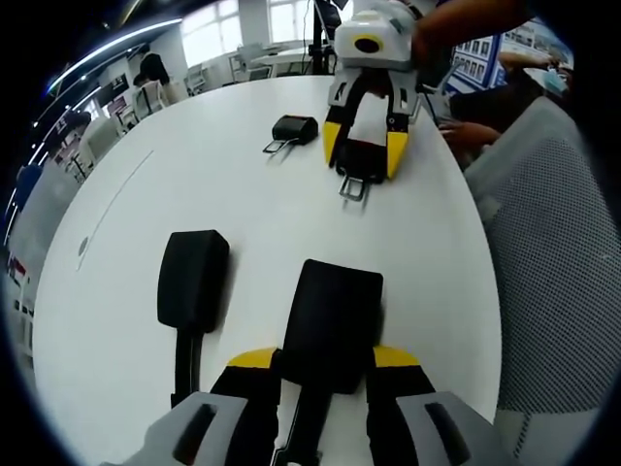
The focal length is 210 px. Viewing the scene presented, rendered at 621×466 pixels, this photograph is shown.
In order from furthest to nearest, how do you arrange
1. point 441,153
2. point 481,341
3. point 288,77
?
1. point 288,77
2. point 441,153
3. point 481,341

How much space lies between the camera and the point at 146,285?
141 mm

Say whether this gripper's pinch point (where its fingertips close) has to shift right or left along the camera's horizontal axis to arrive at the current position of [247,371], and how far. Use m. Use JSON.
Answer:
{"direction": "left", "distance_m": 0.036}

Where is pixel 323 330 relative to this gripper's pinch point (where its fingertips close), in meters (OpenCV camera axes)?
(-0.002, -0.018, -0.019)

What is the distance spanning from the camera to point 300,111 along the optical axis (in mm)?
293

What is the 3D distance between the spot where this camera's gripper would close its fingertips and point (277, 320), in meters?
0.036

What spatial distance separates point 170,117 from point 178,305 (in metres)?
0.630

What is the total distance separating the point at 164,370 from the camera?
0.105m

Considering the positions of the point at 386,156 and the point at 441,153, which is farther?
the point at 441,153

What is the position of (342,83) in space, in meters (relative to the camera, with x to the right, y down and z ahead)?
(0.025, -0.185, 0.176)

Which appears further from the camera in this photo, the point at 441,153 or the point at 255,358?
the point at 441,153

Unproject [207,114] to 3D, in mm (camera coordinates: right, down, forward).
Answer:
(-258, -308, 342)

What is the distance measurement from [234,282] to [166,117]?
66.4 cm

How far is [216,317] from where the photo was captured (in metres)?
0.130

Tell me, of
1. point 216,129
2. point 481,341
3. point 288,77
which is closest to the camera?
point 481,341

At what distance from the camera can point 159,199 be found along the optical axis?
198 millimetres

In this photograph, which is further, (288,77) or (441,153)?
(288,77)

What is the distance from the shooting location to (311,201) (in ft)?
0.593

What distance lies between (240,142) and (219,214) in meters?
0.136

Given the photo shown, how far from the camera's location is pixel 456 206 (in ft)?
0.580

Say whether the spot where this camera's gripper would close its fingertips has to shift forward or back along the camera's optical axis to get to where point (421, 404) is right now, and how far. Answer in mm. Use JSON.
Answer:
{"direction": "back", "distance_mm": 66}

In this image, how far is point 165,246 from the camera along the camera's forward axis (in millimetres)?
162

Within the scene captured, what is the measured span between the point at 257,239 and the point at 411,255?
124 mm

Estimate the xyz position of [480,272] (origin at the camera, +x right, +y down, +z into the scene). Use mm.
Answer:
(141, 21, 140)

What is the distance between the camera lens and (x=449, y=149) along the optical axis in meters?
0.235

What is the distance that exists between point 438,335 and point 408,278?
1.91 inches

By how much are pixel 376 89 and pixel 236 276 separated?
10.53 inches
